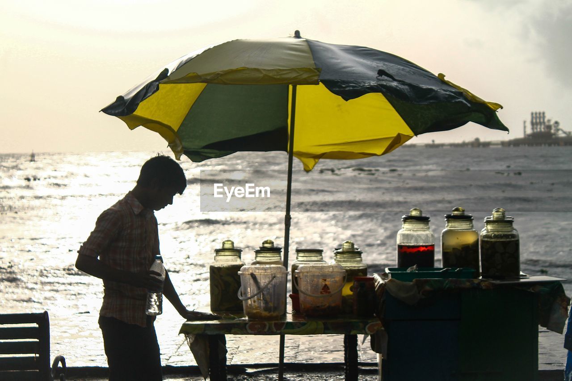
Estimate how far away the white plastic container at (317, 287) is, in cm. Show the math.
Edges: (319, 263), (319, 316)
True size ≈ 29.4 cm
Size in the image = 316 - 263 = 53 px
Focal length ≈ 1350 px
Distance from the camera = focal length · true size / size in the image = 1350 · 29.4 / 53 = 748.9 cm
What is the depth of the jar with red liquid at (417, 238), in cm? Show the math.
Edges: (415, 208), (417, 267)
True size ≈ 37.6 cm
Size in the image = √((417 - 415)² + (267 - 208)²) = 59 px
Distance from the camera = focal length · true size / size in the image = 1350 · 37.6 / 59 = 860.3 cm
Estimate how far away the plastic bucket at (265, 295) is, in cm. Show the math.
Edges: (262, 264), (262, 320)
True size ≈ 30.3 cm
Size in the image = 320 - 264 = 56 px
Distance from the camera = focal length · true size / size in the image = 1350 · 30.3 / 56 = 730.4 cm
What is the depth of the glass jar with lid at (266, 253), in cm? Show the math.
Edges: (250, 264), (282, 264)
True size ≈ 17.8 cm
Size in the image = 282 - 250 = 32 px
Distance from the camera = focal length · true size / size in the image = 1350 · 17.8 / 32 = 750.9 cm
